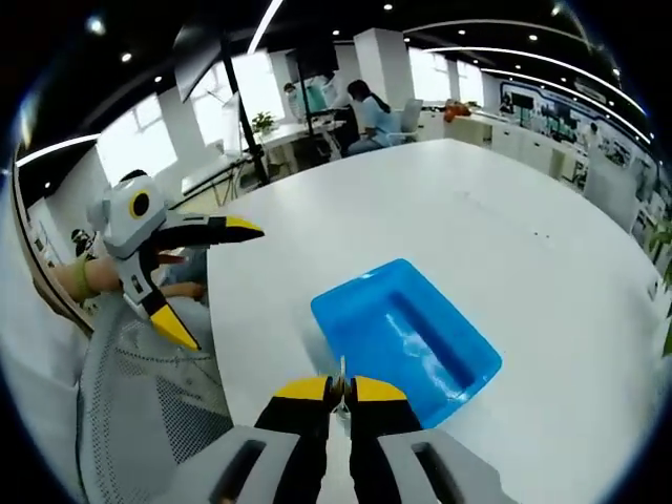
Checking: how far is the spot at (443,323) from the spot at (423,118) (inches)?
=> 123.0 in
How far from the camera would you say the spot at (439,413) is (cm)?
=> 12.8 cm
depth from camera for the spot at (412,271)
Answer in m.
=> 0.237 m
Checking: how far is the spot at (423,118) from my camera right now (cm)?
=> 230.5 cm
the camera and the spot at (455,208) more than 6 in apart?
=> yes
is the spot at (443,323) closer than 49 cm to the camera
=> yes
